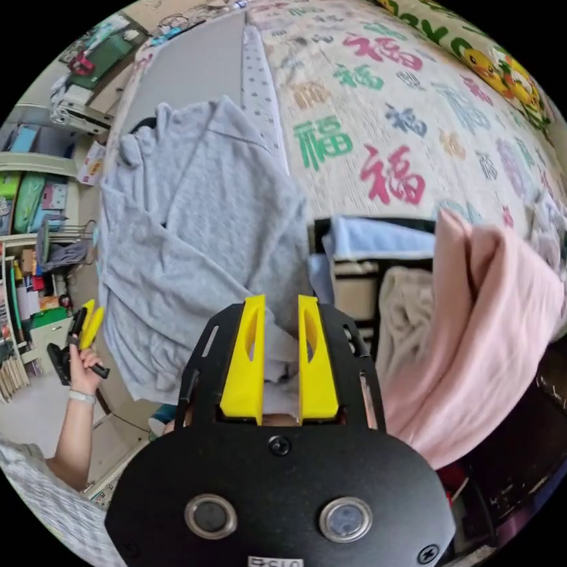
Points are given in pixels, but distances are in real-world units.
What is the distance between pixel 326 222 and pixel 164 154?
1.299ft

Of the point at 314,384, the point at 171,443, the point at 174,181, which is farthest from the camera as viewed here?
the point at 174,181

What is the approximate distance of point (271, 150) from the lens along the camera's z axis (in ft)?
0.913

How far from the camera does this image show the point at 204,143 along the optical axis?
0.299 metres

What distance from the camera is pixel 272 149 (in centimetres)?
27.8

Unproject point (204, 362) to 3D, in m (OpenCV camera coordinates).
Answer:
(-0.035, 0.034, 0.072)

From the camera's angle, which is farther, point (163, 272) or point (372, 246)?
point (163, 272)

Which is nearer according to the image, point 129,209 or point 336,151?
point 336,151

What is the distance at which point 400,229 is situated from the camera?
0.220 meters

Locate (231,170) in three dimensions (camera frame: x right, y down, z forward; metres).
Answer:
(-0.092, -0.202, 0.296)

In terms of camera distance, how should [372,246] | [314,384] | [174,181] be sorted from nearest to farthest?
[314,384] < [372,246] < [174,181]

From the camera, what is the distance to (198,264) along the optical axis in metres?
0.334

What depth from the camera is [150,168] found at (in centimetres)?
33.3

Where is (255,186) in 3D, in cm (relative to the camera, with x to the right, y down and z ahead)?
(-4.7, -16.3, 29.1)

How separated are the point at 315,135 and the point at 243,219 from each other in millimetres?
192

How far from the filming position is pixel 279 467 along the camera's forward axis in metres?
0.034

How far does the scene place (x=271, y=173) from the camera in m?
0.283

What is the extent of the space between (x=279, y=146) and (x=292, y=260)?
202mm

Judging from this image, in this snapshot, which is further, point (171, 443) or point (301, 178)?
point (301, 178)

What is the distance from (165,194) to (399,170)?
0.443 meters

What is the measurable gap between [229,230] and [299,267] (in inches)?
5.55

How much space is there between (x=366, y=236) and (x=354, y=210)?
61 millimetres

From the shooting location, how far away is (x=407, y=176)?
0.238 metres
